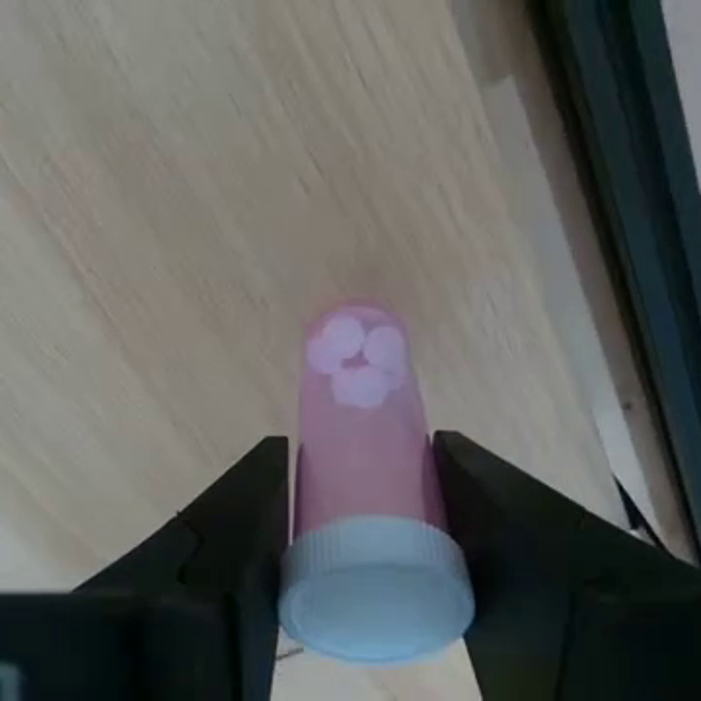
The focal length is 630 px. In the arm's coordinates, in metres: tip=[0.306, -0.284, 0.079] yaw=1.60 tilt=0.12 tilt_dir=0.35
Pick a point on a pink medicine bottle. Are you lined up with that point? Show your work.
Pink medicine bottle: pixel (359, 448)
Going straight down, the gripper lands at: (353, 461)
Offset right in the picture ≈ -0.002 m
Offset up in the picture ≈ 0.011 m
Picture right, in the arm's axes = (cos(yaw), sin(yaw)) = (cos(1.60), sin(1.60)) = (-0.029, 1.000)
Picture up, in the arm's axes = (-sin(yaw), cos(yaw)) = (-1.000, -0.029)
Move = offset right · picture right + offset up · picture up = -0.002 · (-0.029, 1.000) + 0.011 · (-1.000, -0.029) = (-0.011, -0.002) m
Goal = tip + move = (0.306, -0.284) + (-0.011, -0.002) = (0.295, -0.286) m
Length of the move = √((-0.011)² + (-0.002)²) = 0.011 m
Lined up (within 0.02 m)? 0.011 < 0.02, so yes
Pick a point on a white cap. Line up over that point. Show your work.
White cap: pixel (376, 583)
Going straight down, the gripper lands at: (353, 461)
Offset right in the picture ≈ -0.002 m
Offset up in the picture ≈ 0.006 m, ignoring height (the point only appears below the landing spot because of the viewpoint)
Picture right, in the arm's axes = (cos(yaw), sin(yaw)) = (cos(1.60), sin(1.60)) = (-0.029, 1.000)
Picture up, in the arm's axes = (-sin(yaw), cos(yaw)) = (-1.000, -0.029)
Move = offset right · picture right + offset up · picture up = -0.002 · (-0.029, 1.000) + 0.006 · (-1.000, -0.029) = (-0.006, -0.002) m
Goal = tip + move = (0.306, -0.284) + (-0.006, -0.002) = (0.300, -0.286) m
Length of the move = √((-0.006)² + (-0.002)²) = 0.006 m
Lined up already (within 0.02 m)? 0.006 < 0.02, so yes
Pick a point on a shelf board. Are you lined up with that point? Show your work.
Shelf board: pixel (55, 293)
Going straight down, the gripper lands at: (353, 461)
Offset right in the picture ≈ -0.059 m
Offset up in the picture ≈ 0.018 m
Picture right, in the arm's axes = (cos(yaw), sin(yaw)) = (cos(1.60), sin(1.60)) = (-0.029, 1.000)
Picture up, in the arm's axes = (-sin(yaw), cos(yaw)) = (-1.000, -0.029)
Move = offset right · picture right + offset up · picture up = -0.059 · (-0.029, 1.000) + 0.018 · (-1.000, -0.029) = (-0.016, -0.060) m
Goal = tip + move = (0.306, -0.284) + (-0.016, -0.060) = (0.290, -0.344) m
Length of the move = √((-0.016)² + (-0.060)²) = 0.062 m
Lined up (within 0.02 m)? 0.062 ≥ 0.02, so no
